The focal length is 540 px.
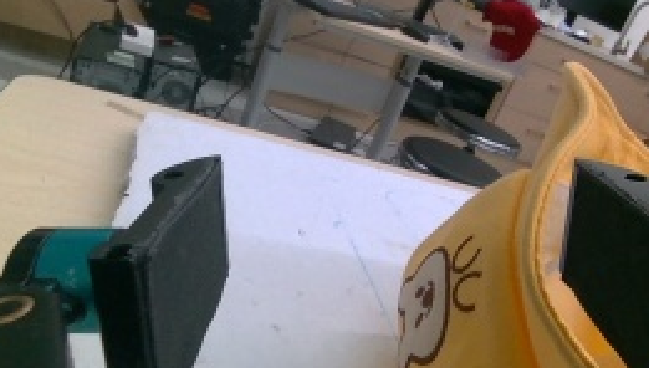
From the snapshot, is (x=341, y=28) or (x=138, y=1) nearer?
(x=341, y=28)

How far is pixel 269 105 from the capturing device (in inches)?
104.78

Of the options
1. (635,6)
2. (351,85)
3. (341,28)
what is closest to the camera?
(341,28)

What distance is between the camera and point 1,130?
33.8 centimetres

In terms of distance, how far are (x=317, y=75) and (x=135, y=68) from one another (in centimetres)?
75.7

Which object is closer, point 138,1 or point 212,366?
point 212,366

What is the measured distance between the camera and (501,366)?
14.5 cm

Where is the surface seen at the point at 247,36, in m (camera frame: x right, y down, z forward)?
(-0.380, -0.735, 2.675)

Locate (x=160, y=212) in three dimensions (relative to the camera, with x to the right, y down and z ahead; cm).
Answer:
(-2.4, 0.4, 7.9)

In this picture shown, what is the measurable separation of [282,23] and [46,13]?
104.3cm

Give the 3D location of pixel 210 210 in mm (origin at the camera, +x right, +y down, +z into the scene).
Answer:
(-19, 4, 93)

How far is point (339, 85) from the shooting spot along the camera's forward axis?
2060 millimetres

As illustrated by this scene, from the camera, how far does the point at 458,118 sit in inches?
75.76

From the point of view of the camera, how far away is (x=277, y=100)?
8.742 feet

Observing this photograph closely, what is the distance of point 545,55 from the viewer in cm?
291.8

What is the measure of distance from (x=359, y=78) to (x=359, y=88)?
3.9 cm

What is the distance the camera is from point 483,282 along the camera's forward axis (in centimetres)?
16.5

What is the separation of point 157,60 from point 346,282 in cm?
145.0

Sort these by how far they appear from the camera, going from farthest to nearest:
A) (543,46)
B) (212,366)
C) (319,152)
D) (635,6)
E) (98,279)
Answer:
(635,6)
(543,46)
(319,152)
(212,366)
(98,279)

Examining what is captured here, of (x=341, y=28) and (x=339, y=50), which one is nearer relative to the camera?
(x=341, y=28)

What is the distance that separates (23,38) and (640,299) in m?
2.531

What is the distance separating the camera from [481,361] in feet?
0.501
